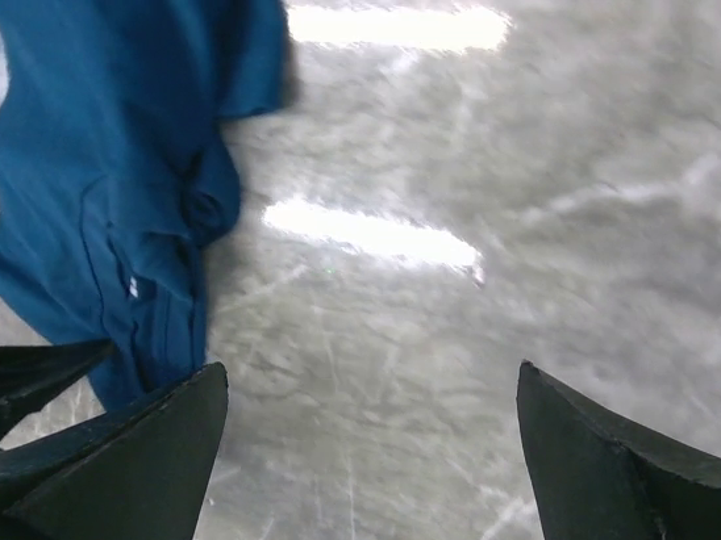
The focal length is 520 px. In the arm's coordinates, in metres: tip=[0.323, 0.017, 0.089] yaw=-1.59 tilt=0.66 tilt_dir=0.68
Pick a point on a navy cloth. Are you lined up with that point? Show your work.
Navy cloth: at (116, 176)
Where the gripper would land, going straight down: (460, 292)
Error right in the image ≈ -0.136 m
Error up in the image ≈ 0.044 m
Image right, in the arm's axes = (cos(yaw), sin(yaw)) = (cos(-1.59), sin(-1.59)) = (-0.019, -1.000)
Image up, in the arm's axes = (-sin(yaw), cos(yaw)) = (1.000, -0.019)
Move = error right × image right + error up × image up = -0.136 × (-0.019, -1.000) + 0.044 × (1.000, -0.019) = (0.047, 0.135) m
New position = tip + move = (0.323, 0.017) + (0.047, 0.135) = (0.370, 0.152) m
Length of the move = √(0.047² + 0.135²) = 0.143 m
Lined up (within 0.02 m)? 0.143 ≥ 0.02, so no
